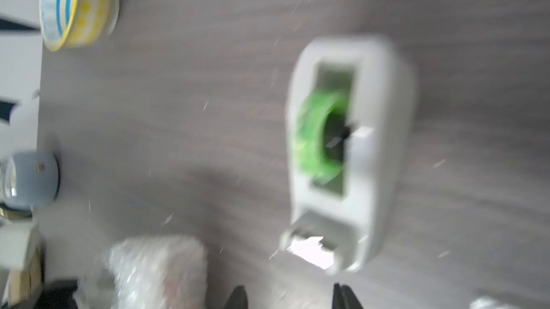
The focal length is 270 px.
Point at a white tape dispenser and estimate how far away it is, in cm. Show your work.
Location: (349, 151)
Endpoints: (322, 269), (363, 35)
Size in the image = √((363 − 322)² + (269 − 35)²) = 238 px
Actual size ≈ 11.3 cm
Distance from the camera = focal length × actual size ÷ size in the image = 270 × 11.3 ÷ 238 = 12.8 cm
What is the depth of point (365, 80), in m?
0.123
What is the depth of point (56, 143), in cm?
46.6
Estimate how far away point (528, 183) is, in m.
0.129
